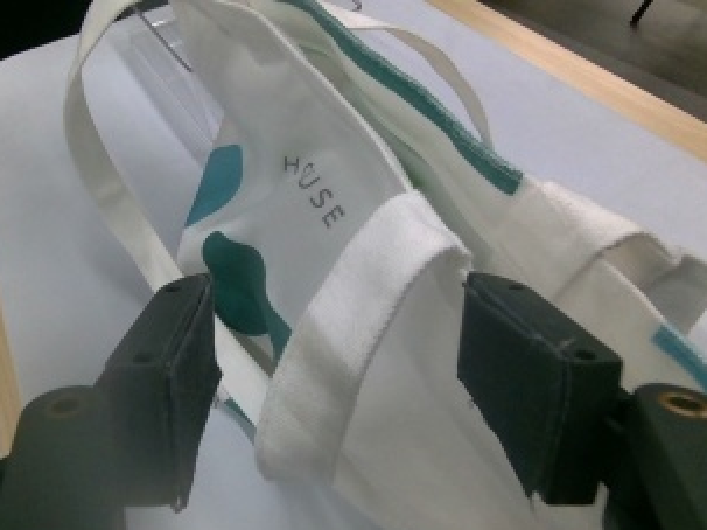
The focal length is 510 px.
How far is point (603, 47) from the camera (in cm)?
161.1
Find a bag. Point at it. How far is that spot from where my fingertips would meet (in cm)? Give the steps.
Where the fingertips would meet: pixel (333, 309), depth ≈ 11.2 cm
Bag: pixel (351, 185), depth ≈ 20.3 cm
Forward = object depth - fingertip depth = 20.3 - 11.2 = 9.1 cm
Right of the fingertips ≈ 1.4 cm
Down from the fingertips ≈ -4.4 cm
Distance = √(forward² + right² + down²) = √(9.1² + 1.4² + (-4.4)²) = 10.2 cm
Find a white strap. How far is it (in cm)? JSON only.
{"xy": [243, 377], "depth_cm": 28.1}
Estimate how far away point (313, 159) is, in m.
0.218
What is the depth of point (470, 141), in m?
0.138
